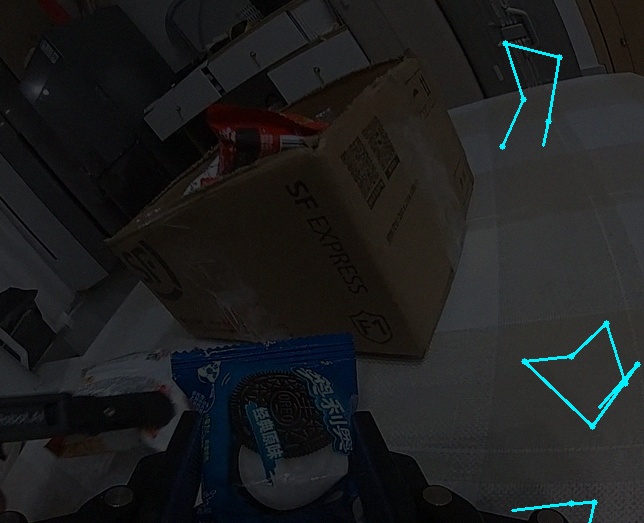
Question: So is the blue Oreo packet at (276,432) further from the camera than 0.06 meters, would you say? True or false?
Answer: True.

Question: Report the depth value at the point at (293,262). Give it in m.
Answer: 0.178 meters.

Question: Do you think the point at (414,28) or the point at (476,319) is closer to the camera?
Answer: The point at (476,319).

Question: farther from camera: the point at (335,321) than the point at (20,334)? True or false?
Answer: False.

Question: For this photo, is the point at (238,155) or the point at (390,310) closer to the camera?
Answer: The point at (390,310).

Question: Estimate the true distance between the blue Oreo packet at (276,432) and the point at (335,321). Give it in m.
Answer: 0.098 meters.

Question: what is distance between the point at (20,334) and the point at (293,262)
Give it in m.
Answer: 2.023 meters.

